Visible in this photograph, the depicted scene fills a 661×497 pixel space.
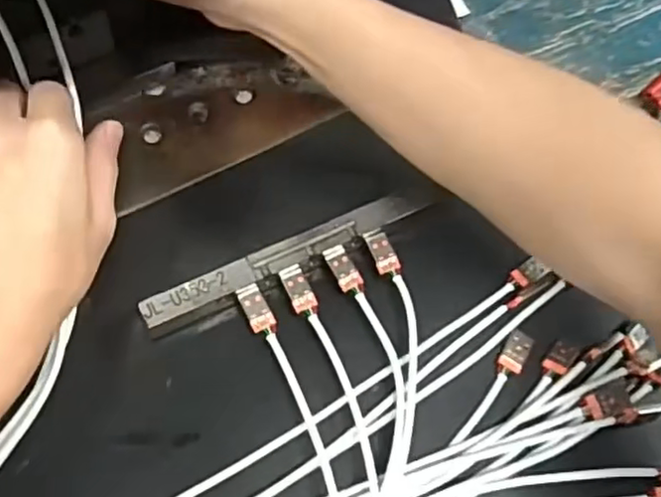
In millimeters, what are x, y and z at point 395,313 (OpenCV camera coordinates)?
(32, 33, 332)

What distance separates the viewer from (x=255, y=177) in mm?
372

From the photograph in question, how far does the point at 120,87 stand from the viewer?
1.222ft

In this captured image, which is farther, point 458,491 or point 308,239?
point 308,239

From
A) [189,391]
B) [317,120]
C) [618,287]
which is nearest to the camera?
[618,287]

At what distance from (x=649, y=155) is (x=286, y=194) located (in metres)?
0.188

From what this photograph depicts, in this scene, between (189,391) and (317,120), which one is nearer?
(189,391)

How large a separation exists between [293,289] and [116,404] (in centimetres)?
10.2

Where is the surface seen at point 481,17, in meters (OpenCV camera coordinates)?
(0.100, -0.155, 0.439)

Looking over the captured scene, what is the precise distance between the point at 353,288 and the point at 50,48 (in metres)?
0.200

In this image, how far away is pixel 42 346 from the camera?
0.246m

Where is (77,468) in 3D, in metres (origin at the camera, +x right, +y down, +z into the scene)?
(-0.117, 0.101, 0.294)

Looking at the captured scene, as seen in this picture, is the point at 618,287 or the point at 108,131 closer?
the point at 618,287

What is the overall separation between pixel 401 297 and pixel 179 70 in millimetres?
195

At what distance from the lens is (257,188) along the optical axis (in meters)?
0.370

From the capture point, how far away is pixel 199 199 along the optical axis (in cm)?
36.0

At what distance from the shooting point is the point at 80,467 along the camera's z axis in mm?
295

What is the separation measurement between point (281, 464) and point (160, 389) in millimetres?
69

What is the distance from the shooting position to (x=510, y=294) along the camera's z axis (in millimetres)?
346

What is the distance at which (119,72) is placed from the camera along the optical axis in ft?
1.209

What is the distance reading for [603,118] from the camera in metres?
0.258

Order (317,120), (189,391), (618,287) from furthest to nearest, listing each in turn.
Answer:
1. (317,120)
2. (189,391)
3. (618,287)

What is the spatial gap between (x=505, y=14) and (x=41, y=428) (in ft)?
1.240
